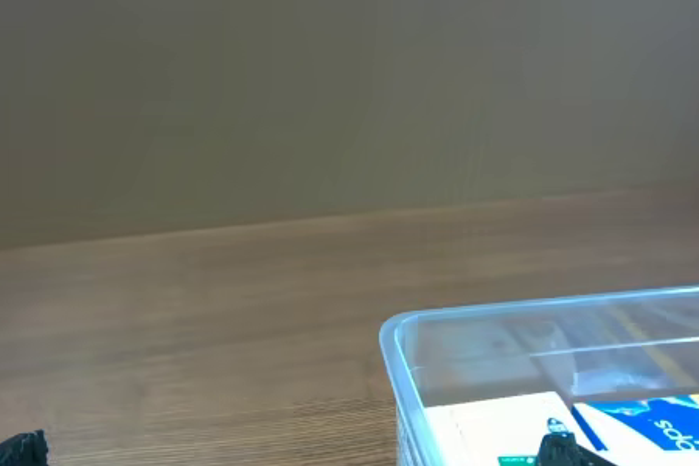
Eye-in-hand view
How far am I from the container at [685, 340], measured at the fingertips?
30 cm.
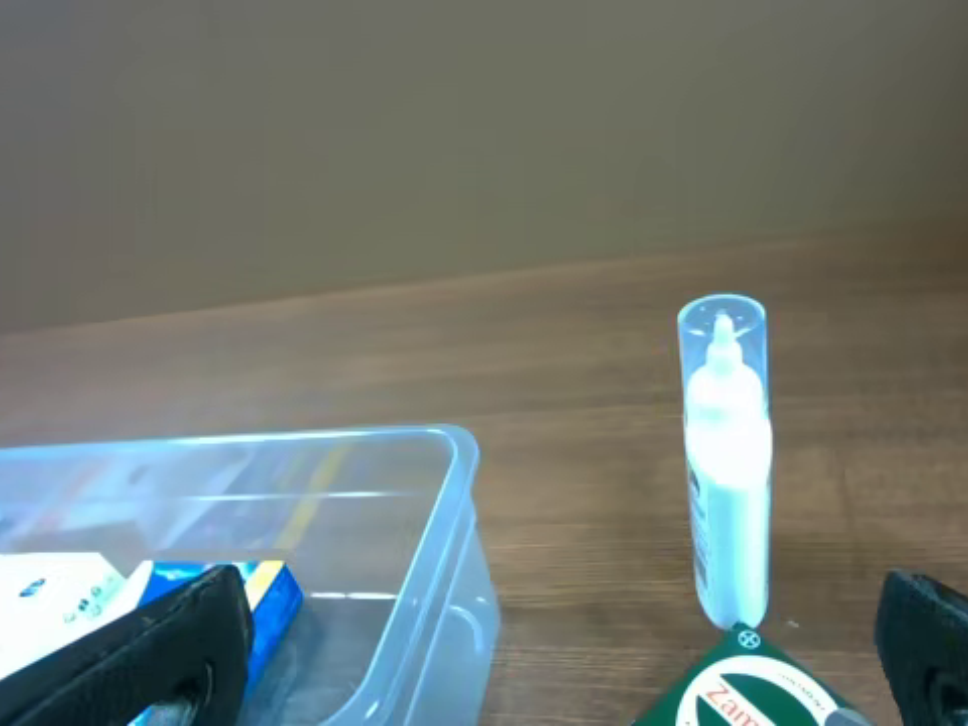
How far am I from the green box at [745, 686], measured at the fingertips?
16 cm.
